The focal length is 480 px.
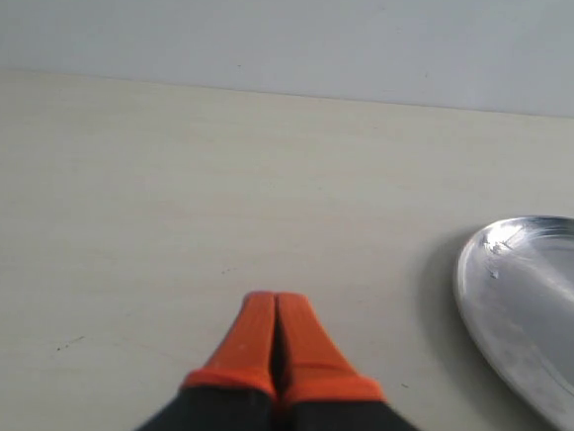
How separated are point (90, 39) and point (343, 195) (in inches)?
15.06

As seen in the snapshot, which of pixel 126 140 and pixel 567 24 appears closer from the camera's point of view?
pixel 126 140

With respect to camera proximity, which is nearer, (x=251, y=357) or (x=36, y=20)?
(x=251, y=357)

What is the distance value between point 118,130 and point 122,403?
335mm

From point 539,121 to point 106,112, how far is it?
56.8cm

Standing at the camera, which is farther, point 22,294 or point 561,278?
point 561,278

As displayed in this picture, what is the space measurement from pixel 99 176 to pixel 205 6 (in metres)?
0.260

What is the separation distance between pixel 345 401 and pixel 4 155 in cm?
49.6

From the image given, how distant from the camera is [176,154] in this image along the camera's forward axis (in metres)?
0.506

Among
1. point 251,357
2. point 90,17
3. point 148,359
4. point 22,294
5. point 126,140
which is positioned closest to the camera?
point 251,357

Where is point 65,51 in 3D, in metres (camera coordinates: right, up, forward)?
(-0.281, 0.208, 0.612)

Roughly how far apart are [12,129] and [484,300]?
1.595 ft

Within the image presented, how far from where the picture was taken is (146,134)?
0.534 m

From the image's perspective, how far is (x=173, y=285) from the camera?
358 millimetres

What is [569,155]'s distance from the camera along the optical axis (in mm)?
600

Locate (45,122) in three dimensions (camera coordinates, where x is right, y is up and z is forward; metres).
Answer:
(-0.267, 0.103, 0.533)

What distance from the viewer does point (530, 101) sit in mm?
682

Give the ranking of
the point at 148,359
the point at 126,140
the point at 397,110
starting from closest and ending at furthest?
the point at 148,359 < the point at 126,140 < the point at 397,110

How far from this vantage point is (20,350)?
0.302 metres

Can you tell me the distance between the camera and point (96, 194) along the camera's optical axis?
1.433ft

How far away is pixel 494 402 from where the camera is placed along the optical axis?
31.0 cm

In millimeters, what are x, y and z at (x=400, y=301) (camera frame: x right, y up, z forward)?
(85, -65, 370)

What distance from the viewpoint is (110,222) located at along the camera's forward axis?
0.407 metres
